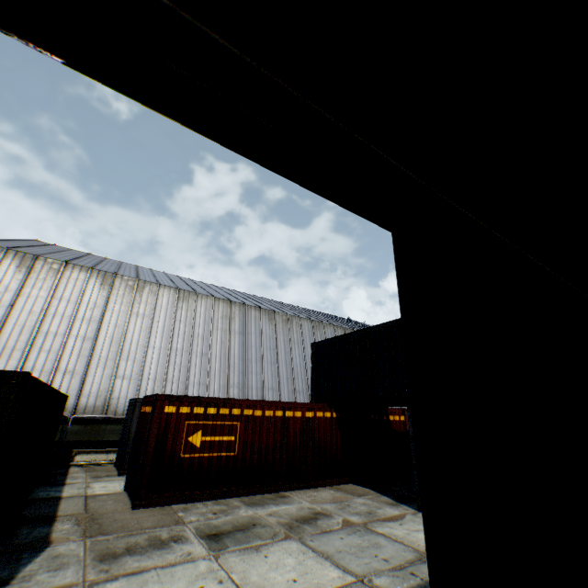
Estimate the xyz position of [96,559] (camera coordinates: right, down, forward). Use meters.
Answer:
(-3.57, 4.82, 5.32)

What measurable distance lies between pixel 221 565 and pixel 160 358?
16.3 m

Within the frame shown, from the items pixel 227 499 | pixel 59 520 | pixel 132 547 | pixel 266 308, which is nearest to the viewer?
pixel 132 547

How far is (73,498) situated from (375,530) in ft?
28.8

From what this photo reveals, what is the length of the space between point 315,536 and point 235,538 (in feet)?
5.90

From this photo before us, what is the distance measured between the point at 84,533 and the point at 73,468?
8.91m

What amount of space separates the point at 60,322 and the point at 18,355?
8.20 ft

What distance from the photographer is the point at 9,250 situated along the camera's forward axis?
18.1 m

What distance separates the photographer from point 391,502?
9617 mm

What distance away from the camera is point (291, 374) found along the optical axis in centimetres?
2489

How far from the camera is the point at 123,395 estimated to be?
57.4 feet

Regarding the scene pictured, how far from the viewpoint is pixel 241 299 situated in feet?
89.7

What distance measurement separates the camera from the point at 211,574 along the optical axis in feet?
16.3

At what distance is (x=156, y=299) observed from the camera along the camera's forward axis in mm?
21688

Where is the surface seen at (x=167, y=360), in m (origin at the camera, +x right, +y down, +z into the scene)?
(-8.50, 4.48, 19.78)

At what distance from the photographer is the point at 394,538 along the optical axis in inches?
264

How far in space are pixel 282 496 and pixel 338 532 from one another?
3.37 metres

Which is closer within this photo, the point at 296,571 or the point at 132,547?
the point at 296,571

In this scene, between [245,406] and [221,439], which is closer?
[221,439]

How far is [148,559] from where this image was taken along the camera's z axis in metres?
5.39

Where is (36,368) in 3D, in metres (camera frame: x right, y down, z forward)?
(-13.96, 4.06, 15.92)

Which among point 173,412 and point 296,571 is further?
point 173,412

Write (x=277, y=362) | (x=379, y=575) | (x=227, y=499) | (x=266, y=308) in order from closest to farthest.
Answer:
1. (x=379, y=575)
2. (x=227, y=499)
3. (x=277, y=362)
4. (x=266, y=308)
